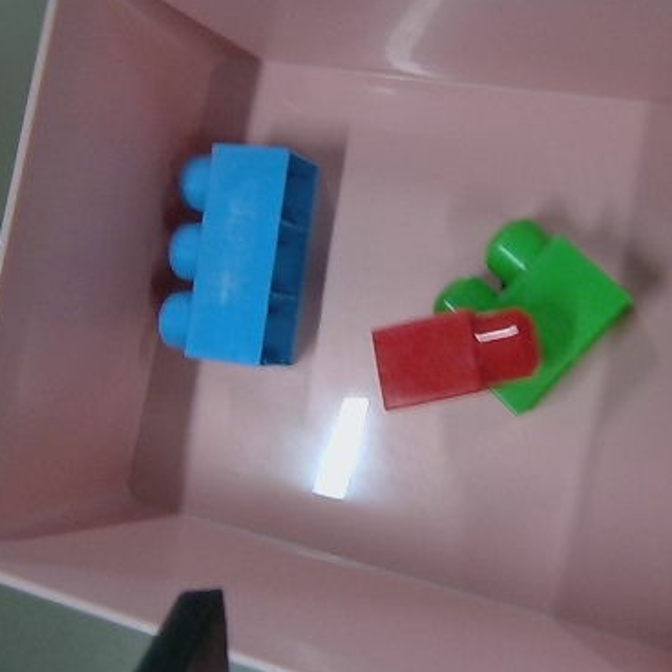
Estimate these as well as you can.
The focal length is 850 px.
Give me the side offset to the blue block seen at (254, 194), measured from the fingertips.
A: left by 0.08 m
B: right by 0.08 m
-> A
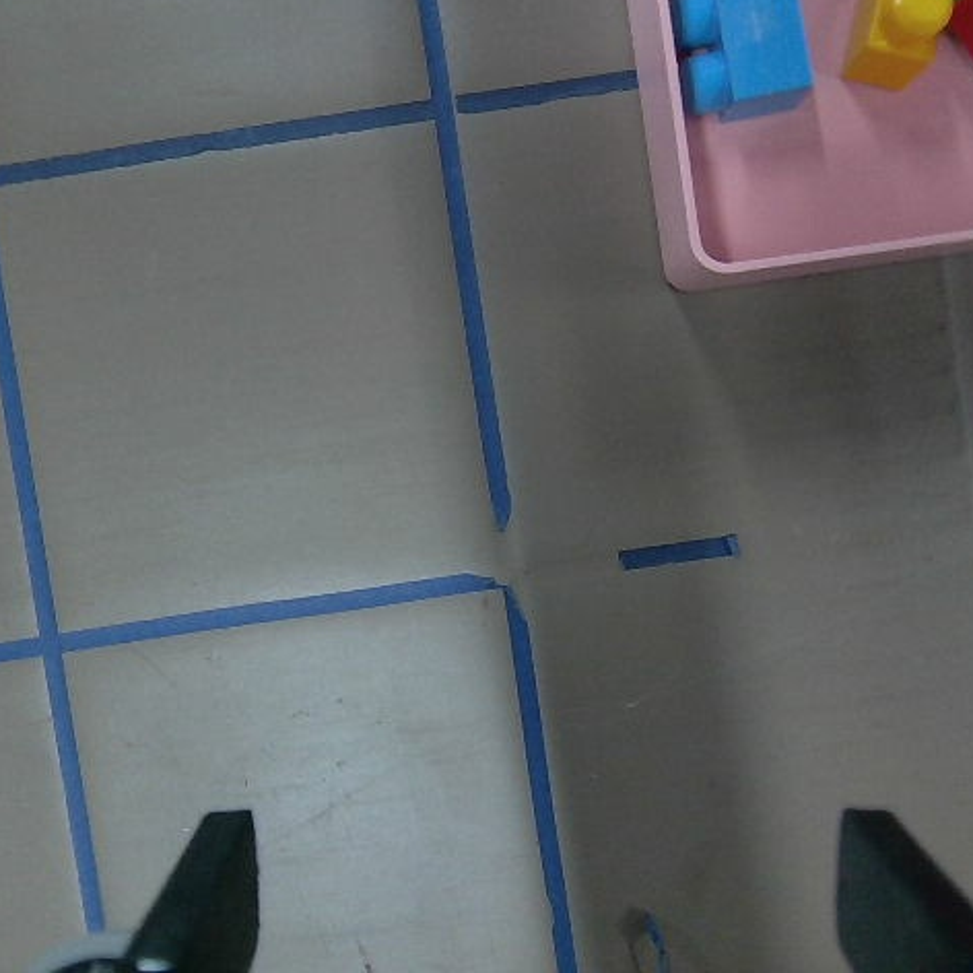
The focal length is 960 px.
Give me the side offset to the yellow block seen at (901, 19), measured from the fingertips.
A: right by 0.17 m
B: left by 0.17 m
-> A
